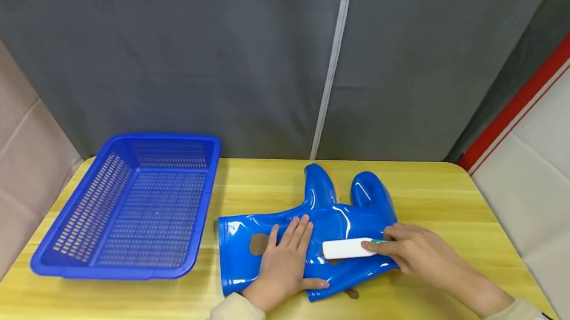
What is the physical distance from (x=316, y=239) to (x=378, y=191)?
18.7 centimetres

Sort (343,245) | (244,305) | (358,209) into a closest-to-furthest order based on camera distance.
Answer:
1. (244,305)
2. (343,245)
3. (358,209)

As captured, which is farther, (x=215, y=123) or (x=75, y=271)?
(x=215, y=123)

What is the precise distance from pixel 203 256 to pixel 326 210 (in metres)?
0.266

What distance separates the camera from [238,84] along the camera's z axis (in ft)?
1.850

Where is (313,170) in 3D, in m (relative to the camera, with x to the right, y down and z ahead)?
(0.063, 0.027, 0.633)

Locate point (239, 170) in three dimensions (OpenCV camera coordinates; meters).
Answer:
(-0.116, 0.028, 0.710)

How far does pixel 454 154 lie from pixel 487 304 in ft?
1.686

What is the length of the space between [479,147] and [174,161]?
757 millimetres

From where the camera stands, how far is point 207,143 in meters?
0.649

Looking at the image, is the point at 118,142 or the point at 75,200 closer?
the point at 75,200

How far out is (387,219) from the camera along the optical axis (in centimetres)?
56.7

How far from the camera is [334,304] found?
0.514 metres

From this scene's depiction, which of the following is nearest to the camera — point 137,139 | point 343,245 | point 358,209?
point 343,245

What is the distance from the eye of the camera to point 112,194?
0.616m

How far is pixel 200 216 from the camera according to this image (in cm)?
51.0

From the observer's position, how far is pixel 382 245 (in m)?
0.457

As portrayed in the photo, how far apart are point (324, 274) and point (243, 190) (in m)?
0.270

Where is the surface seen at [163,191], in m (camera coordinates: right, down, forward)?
(-0.287, 0.082, 0.656)

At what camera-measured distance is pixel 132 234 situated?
58.1 centimetres

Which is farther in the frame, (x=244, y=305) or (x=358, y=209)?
(x=358, y=209)

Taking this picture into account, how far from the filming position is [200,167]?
0.694m

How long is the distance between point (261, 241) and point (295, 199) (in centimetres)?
14.0
